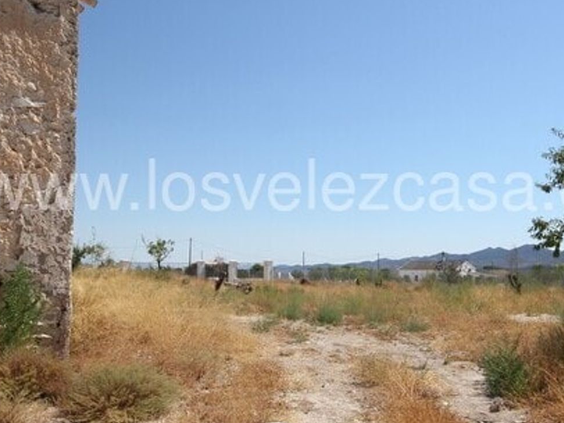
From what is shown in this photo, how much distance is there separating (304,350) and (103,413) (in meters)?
4.99

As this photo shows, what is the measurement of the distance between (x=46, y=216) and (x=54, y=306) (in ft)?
3.38

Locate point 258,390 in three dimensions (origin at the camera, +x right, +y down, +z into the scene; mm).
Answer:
(-234, 1934, 6344)

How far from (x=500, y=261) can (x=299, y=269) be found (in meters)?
28.5

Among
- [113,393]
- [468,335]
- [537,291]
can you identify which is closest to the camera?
[113,393]

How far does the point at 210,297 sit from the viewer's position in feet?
52.4

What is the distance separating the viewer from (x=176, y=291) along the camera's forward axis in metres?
14.1

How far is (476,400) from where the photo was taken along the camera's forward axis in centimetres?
646

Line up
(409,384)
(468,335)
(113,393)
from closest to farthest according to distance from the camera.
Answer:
(113,393) < (409,384) < (468,335)

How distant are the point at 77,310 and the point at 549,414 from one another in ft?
20.9

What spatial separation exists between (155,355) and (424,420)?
3.71 meters

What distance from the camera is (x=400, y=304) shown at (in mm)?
15708

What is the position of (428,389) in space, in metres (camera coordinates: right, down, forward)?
(1.75, 2.10, 6.76)

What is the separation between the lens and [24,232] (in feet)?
22.2

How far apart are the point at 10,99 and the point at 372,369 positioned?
536 centimetres

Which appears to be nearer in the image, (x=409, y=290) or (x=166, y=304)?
(x=166, y=304)

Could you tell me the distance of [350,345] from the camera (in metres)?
10.6

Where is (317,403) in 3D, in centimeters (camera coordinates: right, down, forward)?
(39, 204, 618)

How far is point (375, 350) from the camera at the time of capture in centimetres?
998

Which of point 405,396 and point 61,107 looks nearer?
point 405,396

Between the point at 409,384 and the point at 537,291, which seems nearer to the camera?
the point at 409,384

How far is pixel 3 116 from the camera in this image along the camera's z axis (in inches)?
267

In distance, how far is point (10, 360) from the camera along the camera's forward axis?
6040 millimetres
